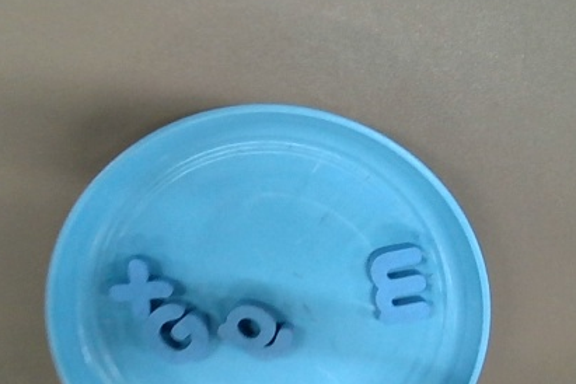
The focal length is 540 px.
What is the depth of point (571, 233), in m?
0.250
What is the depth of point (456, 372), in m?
0.251
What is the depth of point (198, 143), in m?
0.227
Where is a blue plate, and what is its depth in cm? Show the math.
Location: (266, 208)
Opposite edges: (46, 308), (489, 308)
Apparent size = 489 - 46 = 443 px
True size: about 19.5 cm
Distance from the camera = focal length * true size / apparent size = 540 * 19.5 / 443 = 23.8 cm
